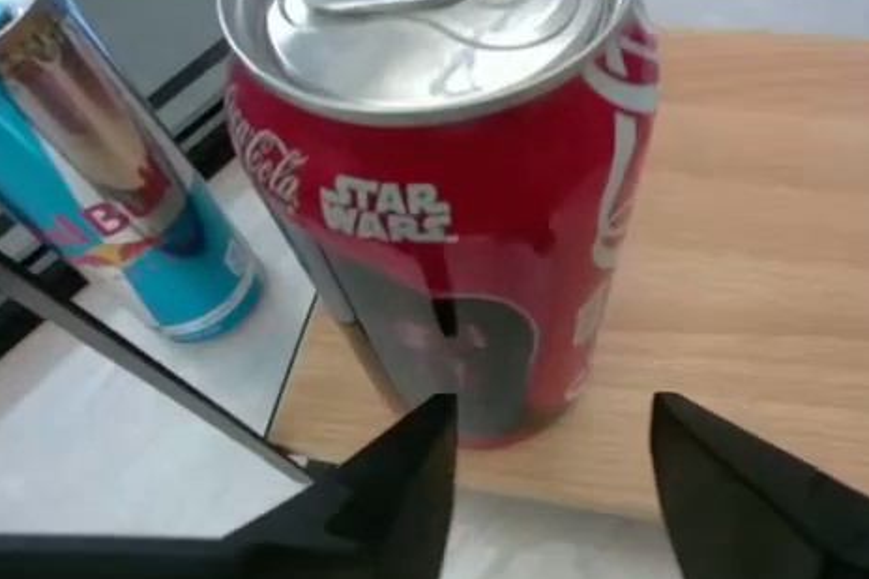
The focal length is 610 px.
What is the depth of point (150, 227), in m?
0.190
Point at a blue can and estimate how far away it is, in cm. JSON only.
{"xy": [120, 180], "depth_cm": 17.6}
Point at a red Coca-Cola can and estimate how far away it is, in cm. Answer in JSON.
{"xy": [437, 220], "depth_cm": 7.9}
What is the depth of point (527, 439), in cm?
16.7
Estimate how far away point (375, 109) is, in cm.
7.0
